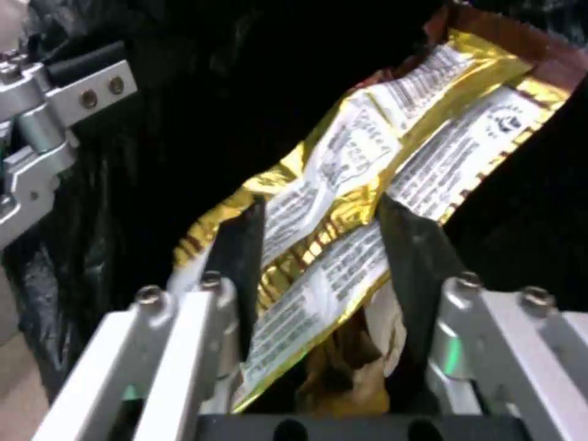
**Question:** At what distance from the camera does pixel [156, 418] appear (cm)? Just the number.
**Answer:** 5.2

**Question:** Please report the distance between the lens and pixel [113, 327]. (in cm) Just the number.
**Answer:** 7.0

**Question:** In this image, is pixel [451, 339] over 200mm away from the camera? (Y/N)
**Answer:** N

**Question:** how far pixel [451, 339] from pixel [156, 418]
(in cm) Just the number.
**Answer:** 7.4

